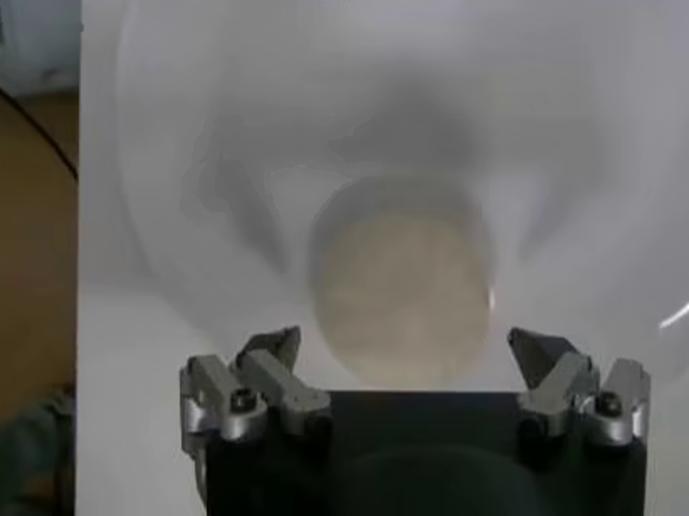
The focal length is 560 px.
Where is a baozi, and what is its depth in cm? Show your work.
Position in the image: (404, 291)
Edge pixels: (315, 300), (488, 300)
Size in pixels = 488 - 315 = 173 px
True size ≈ 8.3 cm
Depth = focal length * true size / size in pixels = 560 * 8.3 / 173 = 26.9 cm
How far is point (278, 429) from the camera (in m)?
0.152
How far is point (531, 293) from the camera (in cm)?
28.0
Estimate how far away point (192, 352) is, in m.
0.273
